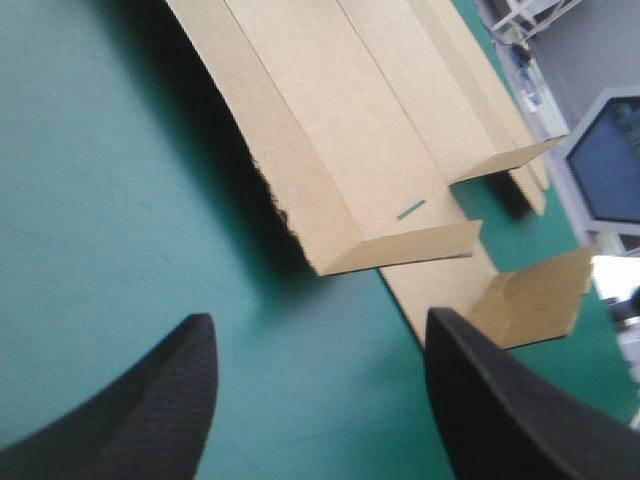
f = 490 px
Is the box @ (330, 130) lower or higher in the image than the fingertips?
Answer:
higher
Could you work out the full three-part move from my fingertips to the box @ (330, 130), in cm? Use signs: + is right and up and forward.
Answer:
(+1.2, +0.0, +26.8)
